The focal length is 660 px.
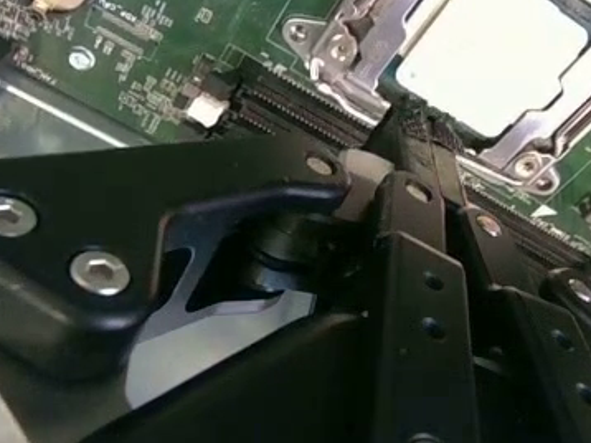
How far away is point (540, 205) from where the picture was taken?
0.216 metres

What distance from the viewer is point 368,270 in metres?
0.098

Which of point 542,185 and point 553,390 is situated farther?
point 542,185

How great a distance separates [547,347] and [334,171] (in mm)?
47

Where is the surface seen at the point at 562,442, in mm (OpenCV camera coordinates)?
(30, 25, 73)

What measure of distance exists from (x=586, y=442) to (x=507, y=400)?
0.045 feet

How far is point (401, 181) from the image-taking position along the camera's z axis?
122mm

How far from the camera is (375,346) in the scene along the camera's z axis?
7.7 centimetres

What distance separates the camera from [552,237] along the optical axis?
223 millimetres

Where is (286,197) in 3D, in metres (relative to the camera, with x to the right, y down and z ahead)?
(-0.001, -0.004, 0.103)

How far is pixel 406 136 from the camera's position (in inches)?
5.56

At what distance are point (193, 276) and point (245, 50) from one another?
11.4 centimetres

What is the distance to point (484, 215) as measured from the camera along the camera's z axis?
0.126 m

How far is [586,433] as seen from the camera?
0.242ft

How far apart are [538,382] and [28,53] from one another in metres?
0.187

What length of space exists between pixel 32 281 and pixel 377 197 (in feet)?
0.216

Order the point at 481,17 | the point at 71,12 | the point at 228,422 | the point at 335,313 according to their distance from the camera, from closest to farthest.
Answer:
the point at 228,422
the point at 335,313
the point at 481,17
the point at 71,12

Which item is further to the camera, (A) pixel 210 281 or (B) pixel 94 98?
(B) pixel 94 98

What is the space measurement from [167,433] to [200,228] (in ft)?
0.113

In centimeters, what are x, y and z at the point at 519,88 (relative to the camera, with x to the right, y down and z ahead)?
(6.4, -3.8, 18.1)

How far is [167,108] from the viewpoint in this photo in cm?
21.5

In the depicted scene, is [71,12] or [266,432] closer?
[266,432]

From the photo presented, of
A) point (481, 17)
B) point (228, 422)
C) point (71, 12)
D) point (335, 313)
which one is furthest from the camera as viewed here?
point (71, 12)
